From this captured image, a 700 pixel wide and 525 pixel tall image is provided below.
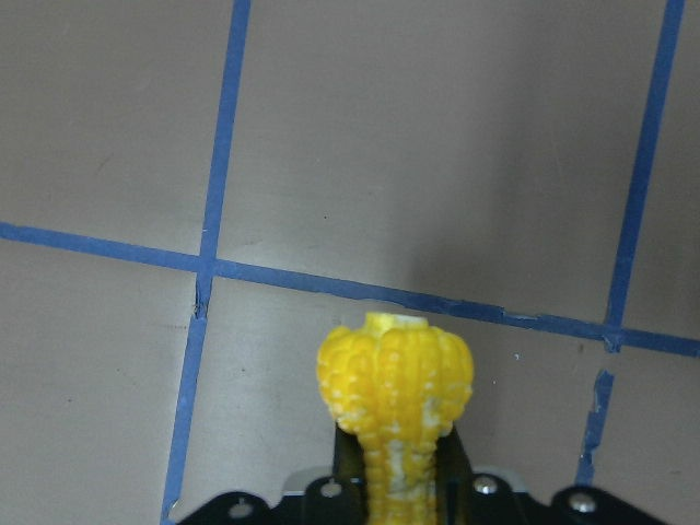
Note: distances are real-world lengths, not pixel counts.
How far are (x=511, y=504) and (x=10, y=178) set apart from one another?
32.6cm

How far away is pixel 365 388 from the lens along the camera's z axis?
0.455 feet

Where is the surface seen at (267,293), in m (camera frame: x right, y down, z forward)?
(-0.052, 0.019, 0.300)

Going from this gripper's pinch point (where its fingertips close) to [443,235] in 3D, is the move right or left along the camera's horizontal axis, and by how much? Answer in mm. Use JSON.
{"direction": "right", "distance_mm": 39}

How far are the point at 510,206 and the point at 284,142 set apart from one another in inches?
5.30

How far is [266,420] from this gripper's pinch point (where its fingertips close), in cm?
16.3

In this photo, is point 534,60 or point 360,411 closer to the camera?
point 360,411

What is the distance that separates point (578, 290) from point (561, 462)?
102 mm

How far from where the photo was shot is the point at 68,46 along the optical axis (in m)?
0.296

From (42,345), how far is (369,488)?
26.2cm

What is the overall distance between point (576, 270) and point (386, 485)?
0.204m

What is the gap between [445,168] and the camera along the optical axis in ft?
0.951

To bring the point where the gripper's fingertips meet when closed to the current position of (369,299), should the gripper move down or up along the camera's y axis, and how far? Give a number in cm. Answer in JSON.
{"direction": "up", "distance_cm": 3.6}

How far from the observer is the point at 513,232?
29.0cm

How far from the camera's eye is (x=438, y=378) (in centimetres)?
13.9

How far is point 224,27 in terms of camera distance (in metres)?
0.291

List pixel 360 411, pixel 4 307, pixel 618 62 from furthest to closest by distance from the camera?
pixel 4 307
pixel 618 62
pixel 360 411

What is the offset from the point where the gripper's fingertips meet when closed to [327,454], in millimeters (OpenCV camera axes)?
(-28, 58, 144)

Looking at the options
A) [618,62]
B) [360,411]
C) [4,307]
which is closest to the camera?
[360,411]

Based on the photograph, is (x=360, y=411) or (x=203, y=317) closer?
(x=360, y=411)

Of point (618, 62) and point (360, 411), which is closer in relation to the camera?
point (360, 411)

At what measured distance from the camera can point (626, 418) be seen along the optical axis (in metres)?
0.294

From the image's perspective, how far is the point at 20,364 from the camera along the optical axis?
0.310 meters

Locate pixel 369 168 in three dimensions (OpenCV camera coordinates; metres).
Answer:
(0.008, -0.053, 0.292)

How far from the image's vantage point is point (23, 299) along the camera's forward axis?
307mm

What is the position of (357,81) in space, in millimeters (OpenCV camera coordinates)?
(1, -103, 289)

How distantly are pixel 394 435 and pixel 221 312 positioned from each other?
0.625ft
